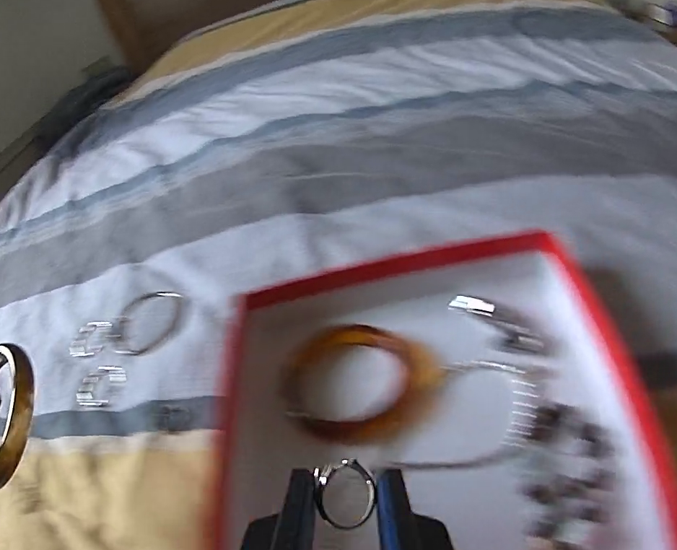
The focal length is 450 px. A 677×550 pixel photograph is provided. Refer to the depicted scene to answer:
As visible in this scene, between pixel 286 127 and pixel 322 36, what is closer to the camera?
pixel 286 127

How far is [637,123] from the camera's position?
0.393 meters

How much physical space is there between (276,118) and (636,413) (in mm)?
586

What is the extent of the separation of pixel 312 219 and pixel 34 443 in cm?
31.0

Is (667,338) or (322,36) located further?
(322,36)

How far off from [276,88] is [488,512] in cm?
76.6

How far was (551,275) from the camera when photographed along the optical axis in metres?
0.261

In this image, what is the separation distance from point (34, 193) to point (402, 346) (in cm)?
100.7

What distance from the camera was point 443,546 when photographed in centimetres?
7.7

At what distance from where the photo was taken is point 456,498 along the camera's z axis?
18.6 centimetres

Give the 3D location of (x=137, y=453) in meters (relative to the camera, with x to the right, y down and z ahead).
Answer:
(-0.133, 0.110, 0.250)

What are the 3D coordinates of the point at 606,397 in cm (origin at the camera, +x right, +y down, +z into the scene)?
(14.2, 5.8, 19.7)

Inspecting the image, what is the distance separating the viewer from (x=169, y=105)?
3.280 ft

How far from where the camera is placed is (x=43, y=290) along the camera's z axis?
1.582 feet

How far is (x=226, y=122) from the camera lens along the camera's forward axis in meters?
0.686

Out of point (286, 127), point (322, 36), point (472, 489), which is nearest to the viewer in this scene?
point (472, 489)

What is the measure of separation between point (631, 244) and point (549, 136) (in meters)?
0.178

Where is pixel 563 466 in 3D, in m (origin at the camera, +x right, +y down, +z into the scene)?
(0.110, 0.088, 0.180)

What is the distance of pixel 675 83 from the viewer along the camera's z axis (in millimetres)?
493

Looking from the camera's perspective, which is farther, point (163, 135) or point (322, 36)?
point (322, 36)

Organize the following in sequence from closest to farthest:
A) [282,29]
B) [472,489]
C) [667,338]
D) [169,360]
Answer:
[472,489], [667,338], [169,360], [282,29]

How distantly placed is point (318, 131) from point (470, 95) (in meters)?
0.198

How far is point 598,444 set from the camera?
181 millimetres
